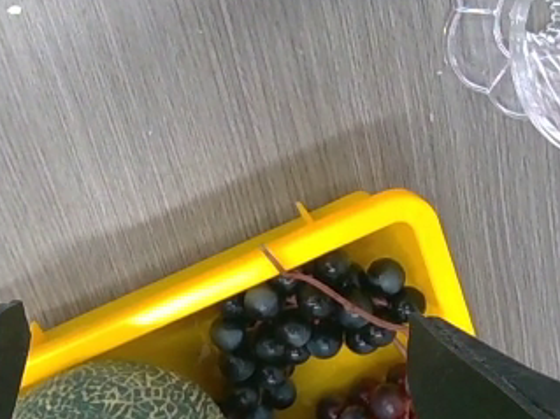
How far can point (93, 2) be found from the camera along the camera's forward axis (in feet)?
1.02

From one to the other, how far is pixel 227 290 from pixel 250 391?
0.08 meters

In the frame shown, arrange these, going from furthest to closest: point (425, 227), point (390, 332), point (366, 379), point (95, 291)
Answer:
1. point (366, 379)
2. point (95, 291)
3. point (390, 332)
4. point (425, 227)

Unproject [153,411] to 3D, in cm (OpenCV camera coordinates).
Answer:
(-5.0, 7.9, 26.3)

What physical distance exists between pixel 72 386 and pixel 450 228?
0.706 feet

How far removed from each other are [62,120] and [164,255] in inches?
3.36

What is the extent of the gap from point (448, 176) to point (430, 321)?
240 mm

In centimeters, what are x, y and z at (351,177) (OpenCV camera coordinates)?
(3.6, -1.6, 36.0)

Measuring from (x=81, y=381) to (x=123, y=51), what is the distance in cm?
15.1

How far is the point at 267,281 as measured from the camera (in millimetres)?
328

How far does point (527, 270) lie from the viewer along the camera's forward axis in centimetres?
39.6

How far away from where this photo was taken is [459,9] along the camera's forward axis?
33.7cm

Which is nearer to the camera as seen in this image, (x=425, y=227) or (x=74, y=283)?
(x=425, y=227)

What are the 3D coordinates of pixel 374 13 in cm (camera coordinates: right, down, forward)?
(4.4, -9.3, 33.5)

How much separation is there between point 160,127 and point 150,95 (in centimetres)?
1.6

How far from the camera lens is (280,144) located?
34.7cm

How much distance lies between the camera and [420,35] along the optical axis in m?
0.34

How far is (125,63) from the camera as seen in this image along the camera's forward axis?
0.32m

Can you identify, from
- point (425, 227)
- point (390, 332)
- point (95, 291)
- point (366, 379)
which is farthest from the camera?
point (366, 379)

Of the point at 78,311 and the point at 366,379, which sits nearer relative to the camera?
the point at 78,311

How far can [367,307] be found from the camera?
1.066ft

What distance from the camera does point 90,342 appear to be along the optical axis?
29.5 cm

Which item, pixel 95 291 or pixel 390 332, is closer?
pixel 390 332
